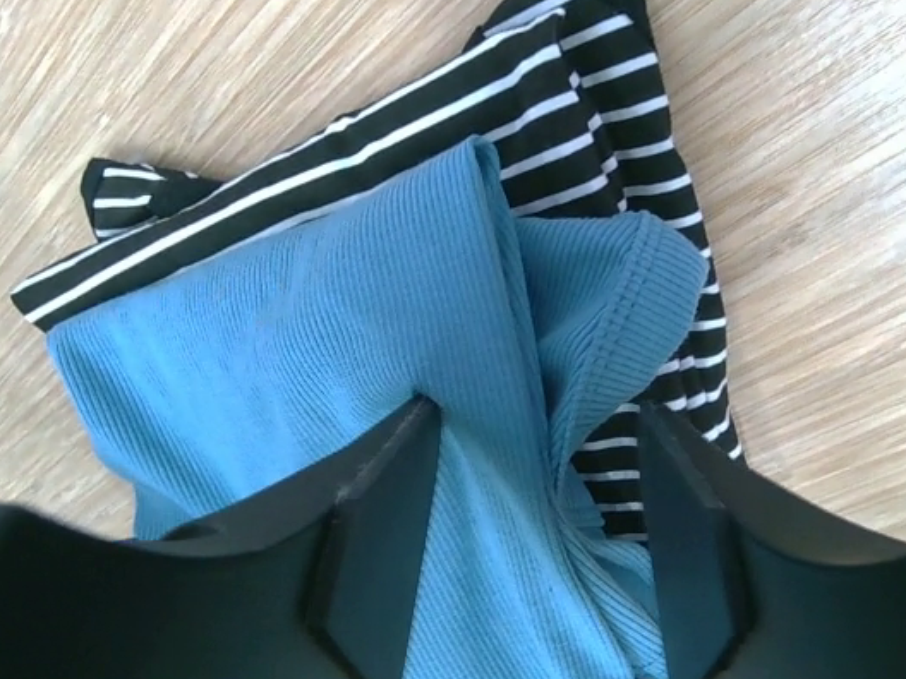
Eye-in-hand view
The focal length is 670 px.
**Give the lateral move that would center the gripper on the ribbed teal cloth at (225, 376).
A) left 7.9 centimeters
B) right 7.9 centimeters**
A)

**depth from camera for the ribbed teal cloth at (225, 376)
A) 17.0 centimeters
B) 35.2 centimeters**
A)

